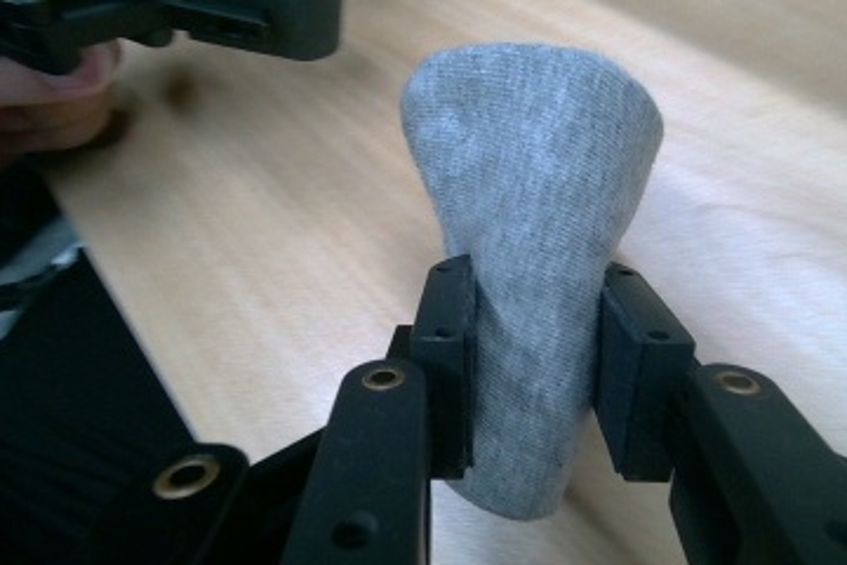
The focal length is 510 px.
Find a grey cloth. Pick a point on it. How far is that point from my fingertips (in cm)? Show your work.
Where the fingertips would meet: at (528, 312), depth ≈ 11.2 cm
Grey cloth: at (532, 123), depth ≈ 8.2 cm
Ahead = object depth − fingertip depth = 8.2 − 11.2 = -3.0 cm
Right of the fingertips ≈ -0.2 cm
Down from the fingertips ≈ -3.2 cm
Distance = √(ahead² + right² + down²) = √((-3.0)² + (-0.2)² + (-3.2)²) = 4.4 cm
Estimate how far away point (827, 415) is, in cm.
10.7
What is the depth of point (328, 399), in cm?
13.9
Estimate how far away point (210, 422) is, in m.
0.145
